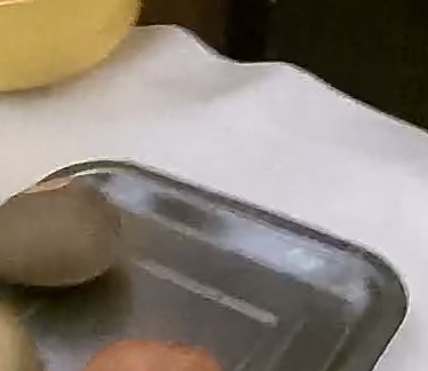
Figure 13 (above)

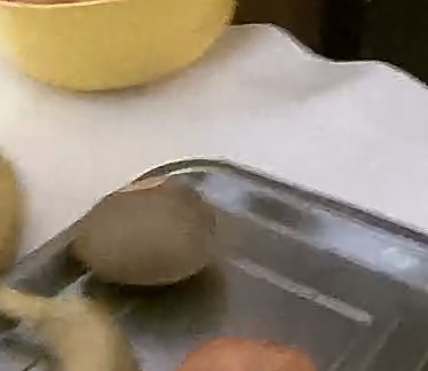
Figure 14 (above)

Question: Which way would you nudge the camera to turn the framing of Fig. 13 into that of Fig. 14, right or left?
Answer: Left.

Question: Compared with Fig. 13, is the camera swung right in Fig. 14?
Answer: No.

